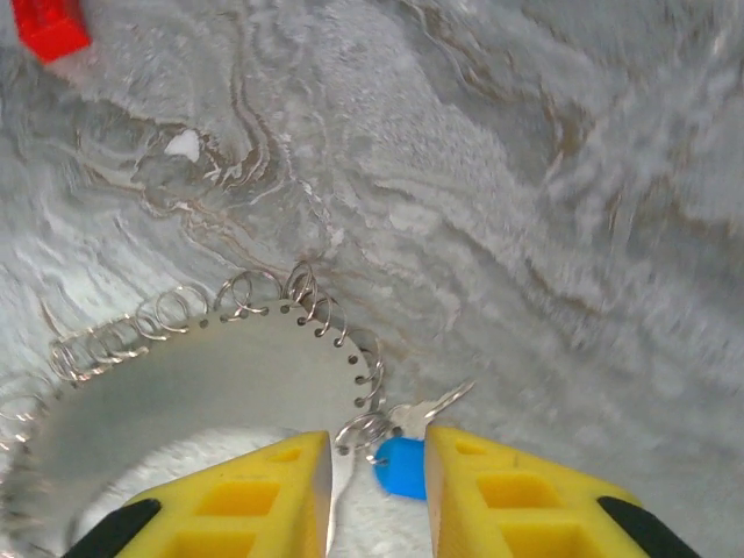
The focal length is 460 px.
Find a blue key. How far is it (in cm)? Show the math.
Pixel: (399, 473)
Edges: (398, 437), (400, 495)
Apparent size = sqrt((400 - 398)**2 + (495 - 437)**2) = 58 px
True size ~ 2.2 cm
Depth = focal length * true size / apparent size = 460 * 2.2 / 58 = 17.4 cm
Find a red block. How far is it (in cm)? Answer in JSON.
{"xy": [50, 26], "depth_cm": 26.2}
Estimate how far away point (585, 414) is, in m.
0.179
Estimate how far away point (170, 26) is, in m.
0.275
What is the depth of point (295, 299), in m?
0.210
